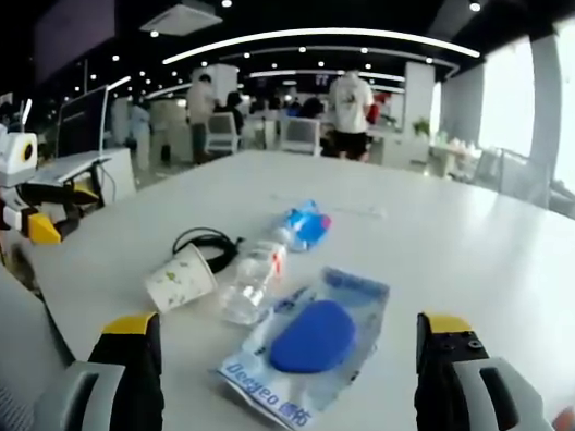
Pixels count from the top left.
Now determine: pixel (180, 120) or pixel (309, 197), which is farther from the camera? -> pixel (180, 120)
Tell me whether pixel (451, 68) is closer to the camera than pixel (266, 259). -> no
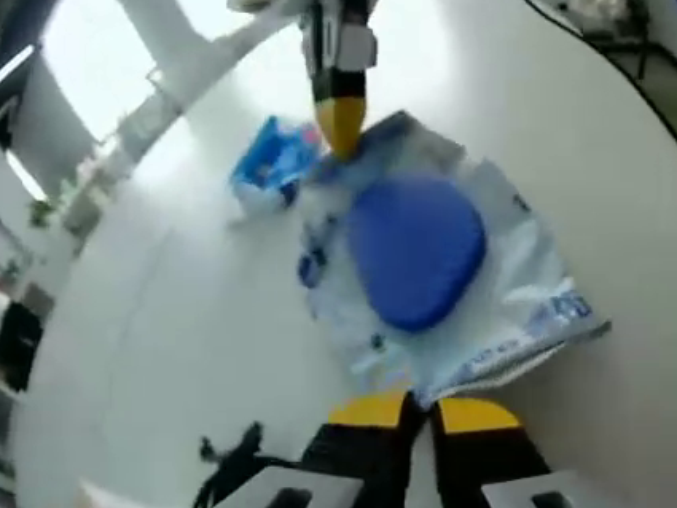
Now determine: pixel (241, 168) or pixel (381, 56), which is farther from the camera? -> pixel (381, 56)
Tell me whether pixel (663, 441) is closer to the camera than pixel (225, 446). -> yes
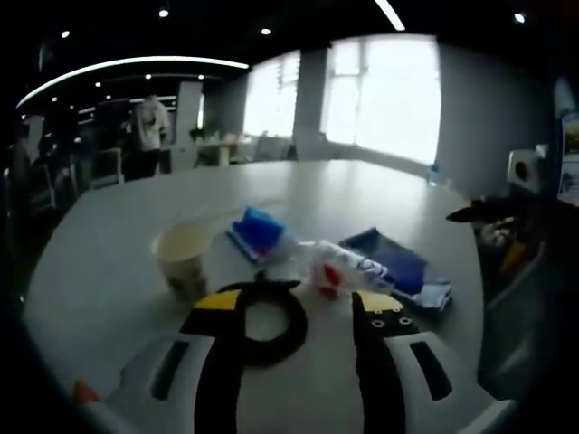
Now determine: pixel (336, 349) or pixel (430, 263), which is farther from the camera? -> pixel (430, 263)
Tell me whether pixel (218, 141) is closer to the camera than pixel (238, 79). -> yes
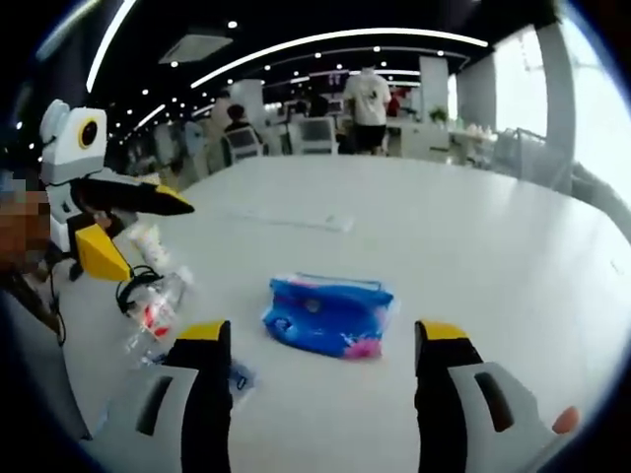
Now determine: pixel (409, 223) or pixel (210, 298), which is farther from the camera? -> pixel (409, 223)
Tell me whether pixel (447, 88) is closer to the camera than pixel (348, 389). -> no
